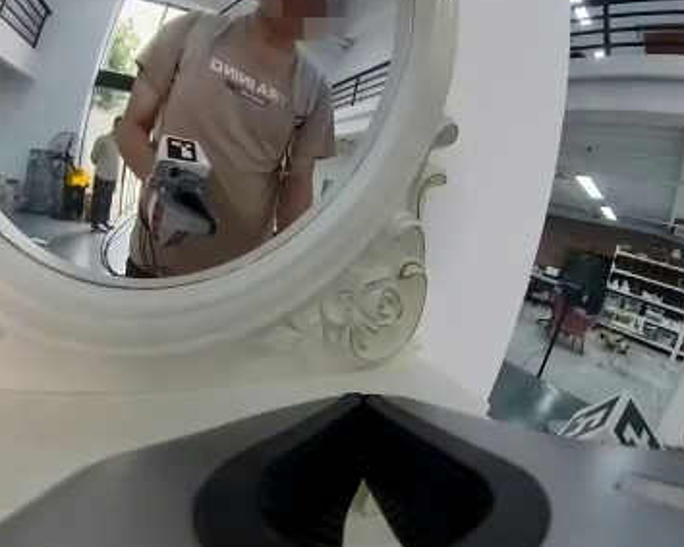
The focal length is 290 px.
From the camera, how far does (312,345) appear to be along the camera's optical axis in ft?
1.01

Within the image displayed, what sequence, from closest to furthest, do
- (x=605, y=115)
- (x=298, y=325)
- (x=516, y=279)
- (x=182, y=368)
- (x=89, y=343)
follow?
(x=89, y=343), (x=182, y=368), (x=298, y=325), (x=516, y=279), (x=605, y=115)

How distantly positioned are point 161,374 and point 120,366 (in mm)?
36

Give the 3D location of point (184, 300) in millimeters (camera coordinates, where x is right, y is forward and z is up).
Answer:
(-126, 218, -22)

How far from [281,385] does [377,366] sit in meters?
0.13

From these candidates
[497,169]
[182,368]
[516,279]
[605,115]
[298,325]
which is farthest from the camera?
[605,115]

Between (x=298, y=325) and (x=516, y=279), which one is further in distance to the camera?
(x=516, y=279)

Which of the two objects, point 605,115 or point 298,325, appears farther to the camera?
point 605,115

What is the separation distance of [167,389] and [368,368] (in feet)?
0.76

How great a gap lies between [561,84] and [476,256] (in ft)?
2.02

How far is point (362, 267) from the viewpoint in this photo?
1.017 ft

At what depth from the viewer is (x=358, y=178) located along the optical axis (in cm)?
28.4

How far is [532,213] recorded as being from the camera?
2.008 ft

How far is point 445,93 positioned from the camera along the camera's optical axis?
280mm

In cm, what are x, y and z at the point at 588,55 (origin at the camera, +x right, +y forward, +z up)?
(241.0, 186.2, 214.1)

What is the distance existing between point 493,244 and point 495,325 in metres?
0.24

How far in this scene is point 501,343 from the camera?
72.7cm

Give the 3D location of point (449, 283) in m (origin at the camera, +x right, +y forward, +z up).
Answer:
(0.166, 0.434, -0.016)

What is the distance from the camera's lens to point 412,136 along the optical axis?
281mm

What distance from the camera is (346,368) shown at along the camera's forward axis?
1.137 ft

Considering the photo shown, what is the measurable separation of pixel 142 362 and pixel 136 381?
0.082 ft

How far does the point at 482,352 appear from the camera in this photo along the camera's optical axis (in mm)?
640

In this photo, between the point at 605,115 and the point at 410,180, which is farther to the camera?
the point at 605,115
